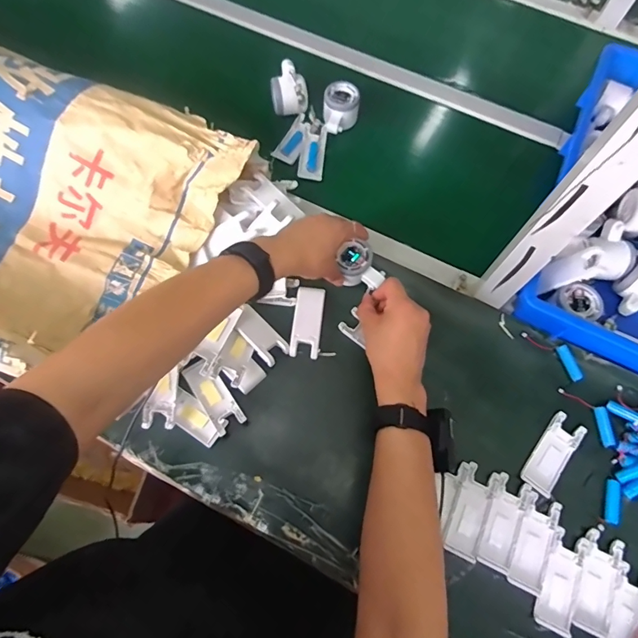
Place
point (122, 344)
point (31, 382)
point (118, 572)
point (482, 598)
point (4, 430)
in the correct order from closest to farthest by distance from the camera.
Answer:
point (4, 430) < point (31, 382) < point (122, 344) < point (118, 572) < point (482, 598)

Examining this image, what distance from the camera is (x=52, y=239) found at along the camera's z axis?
1.950ft

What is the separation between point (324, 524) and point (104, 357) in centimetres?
32.5

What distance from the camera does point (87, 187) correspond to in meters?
0.57

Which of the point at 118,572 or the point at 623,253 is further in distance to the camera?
the point at 623,253

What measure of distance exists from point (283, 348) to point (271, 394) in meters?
0.06

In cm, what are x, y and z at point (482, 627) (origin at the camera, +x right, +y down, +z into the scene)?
(18.4, 34.7, 48.2)

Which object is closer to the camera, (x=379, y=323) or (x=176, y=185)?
(x=379, y=323)

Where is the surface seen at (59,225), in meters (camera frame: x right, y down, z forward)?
(-0.362, -0.130, 0.597)

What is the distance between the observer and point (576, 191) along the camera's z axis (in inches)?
15.35

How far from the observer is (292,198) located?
65.7 centimetres

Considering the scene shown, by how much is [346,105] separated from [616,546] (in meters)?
0.73

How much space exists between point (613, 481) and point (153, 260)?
0.67m

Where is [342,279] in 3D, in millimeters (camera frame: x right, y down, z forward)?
(33, -55, 587)

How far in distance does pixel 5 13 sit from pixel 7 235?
3.342 ft

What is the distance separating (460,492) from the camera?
526 millimetres

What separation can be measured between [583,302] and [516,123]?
16.96 inches

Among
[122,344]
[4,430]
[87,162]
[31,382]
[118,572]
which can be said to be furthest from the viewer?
[87,162]

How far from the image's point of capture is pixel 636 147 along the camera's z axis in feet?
1.09

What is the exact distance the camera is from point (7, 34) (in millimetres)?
1214

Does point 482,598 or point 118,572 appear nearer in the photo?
point 118,572

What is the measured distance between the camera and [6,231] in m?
0.58

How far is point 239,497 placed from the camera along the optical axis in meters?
0.52
